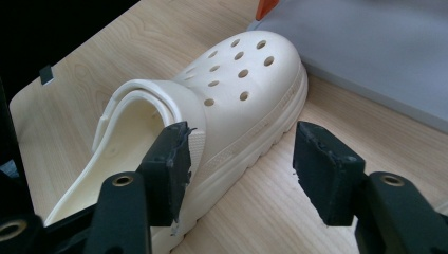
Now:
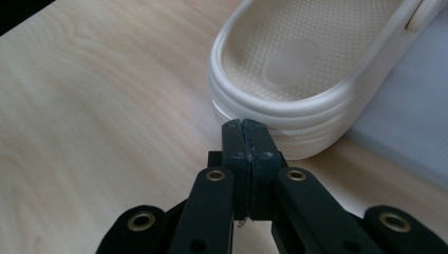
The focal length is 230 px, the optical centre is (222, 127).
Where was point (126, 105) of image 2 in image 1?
[180, 68]
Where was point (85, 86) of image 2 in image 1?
[153, 59]
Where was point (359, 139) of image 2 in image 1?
[326, 77]
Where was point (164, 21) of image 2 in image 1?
[204, 17]
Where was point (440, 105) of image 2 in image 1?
[378, 53]
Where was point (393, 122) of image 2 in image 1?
[347, 65]
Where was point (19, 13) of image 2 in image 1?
[106, 18]
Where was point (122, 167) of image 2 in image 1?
hidden
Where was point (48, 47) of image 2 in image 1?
[126, 38]
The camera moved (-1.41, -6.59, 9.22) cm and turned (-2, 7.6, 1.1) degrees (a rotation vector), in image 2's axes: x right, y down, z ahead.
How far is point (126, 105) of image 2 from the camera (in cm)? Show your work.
Match in image 1: (180, 68)
Lens distortion: small
Corrected for the turn = (180, 68) rotated by (2, -7.6, -1.1) degrees = (146, 58)
Parallax in y = 58 − 105 = -47 px
Pixels from centre = 58 − 127 = -69 px
Depth = (focal length × move down − pixels from centre × move ahead) ÷ parallax = (230 × (-6.59) − (-69) × 9.22) ÷ (-47) = (-1515.7 − (-636.18)) ÷ (-47) = -879.52 ÷ (-47) = 18.7 cm
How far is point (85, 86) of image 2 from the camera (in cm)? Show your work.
Match in image 1: (153, 59)
Lens distortion: small
Corrected for the turn = (153, 59) rotated by (2, -7.6, -1.1) degrees = (116, 48)
Parallax in y = 48 − 86 = -38 px
Pixels from centre = 48 − 127 = -79 px
Depth = (focal length × move down − pixels from centre × move ahead) ÷ parallax = (230 × (-6.59) − (-79) × 9.22) ÷ (-38) = (-1515.7 − (-728.38)) ÷ (-38) = -787.32 ÷ (-38) = 20.7 cm
